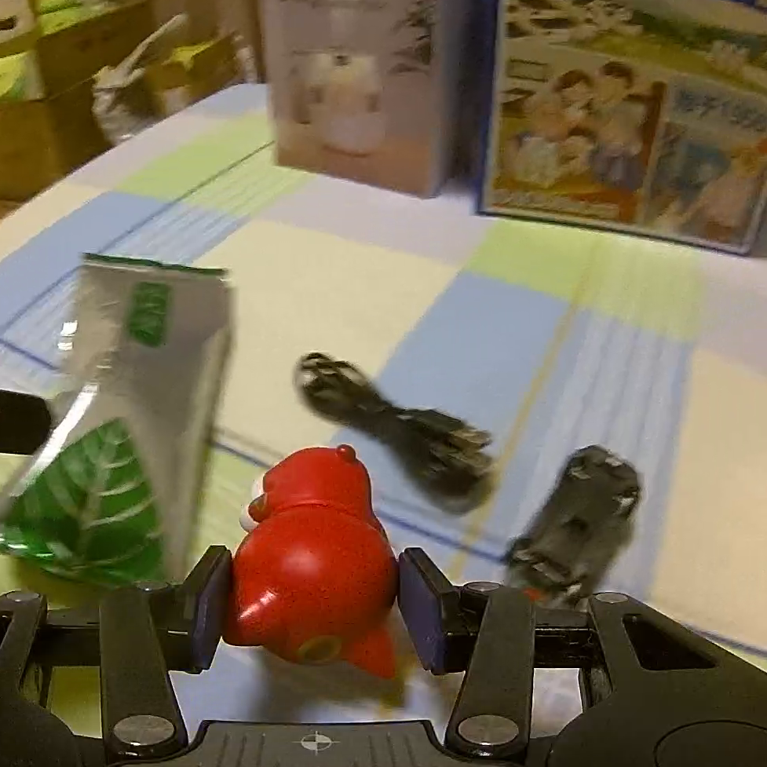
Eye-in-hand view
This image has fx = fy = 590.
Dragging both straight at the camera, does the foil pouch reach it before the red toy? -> no
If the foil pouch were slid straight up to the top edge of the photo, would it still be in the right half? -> no
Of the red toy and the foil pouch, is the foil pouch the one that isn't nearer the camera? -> yes
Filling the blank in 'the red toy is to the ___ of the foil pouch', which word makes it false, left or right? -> left
